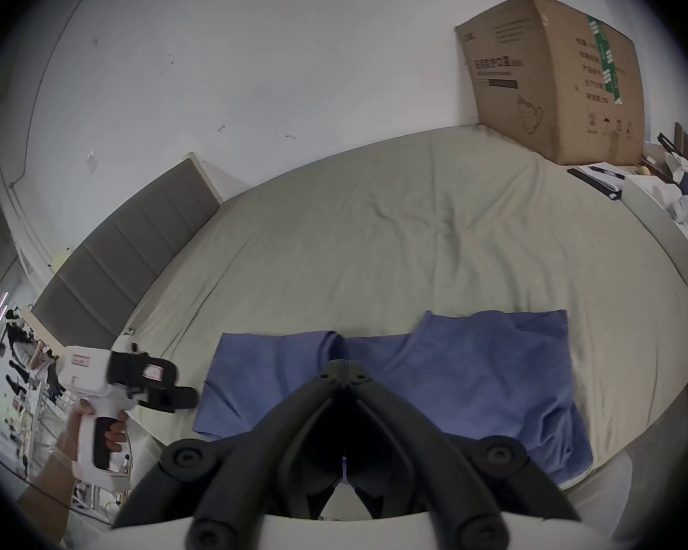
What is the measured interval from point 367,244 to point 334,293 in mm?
113

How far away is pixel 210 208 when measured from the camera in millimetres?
1117

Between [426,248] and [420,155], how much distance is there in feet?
1.539

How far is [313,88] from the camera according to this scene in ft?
2.616

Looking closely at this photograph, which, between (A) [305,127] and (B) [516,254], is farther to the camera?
(A) [305,127]

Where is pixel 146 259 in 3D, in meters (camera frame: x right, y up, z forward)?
(-0.829, 0.059, 0.714)

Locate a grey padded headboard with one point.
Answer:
(124, 242)

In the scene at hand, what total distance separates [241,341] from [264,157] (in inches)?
42.02

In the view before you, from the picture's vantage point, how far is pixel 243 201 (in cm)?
97.9

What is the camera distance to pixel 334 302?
1.079 ft

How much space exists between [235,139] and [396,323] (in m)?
1.231

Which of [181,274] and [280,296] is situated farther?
[181,274]

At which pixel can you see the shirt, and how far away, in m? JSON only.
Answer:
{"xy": [477, 368], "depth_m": 0.186}

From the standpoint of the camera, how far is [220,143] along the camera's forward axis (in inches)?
38.80

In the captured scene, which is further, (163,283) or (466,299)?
(163,283)

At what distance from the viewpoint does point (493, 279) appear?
0.839ft

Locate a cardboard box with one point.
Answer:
(554, 77)

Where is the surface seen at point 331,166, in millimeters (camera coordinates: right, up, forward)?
(-48, 434, 840)

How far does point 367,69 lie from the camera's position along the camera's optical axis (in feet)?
2.358

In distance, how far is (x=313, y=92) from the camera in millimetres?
811
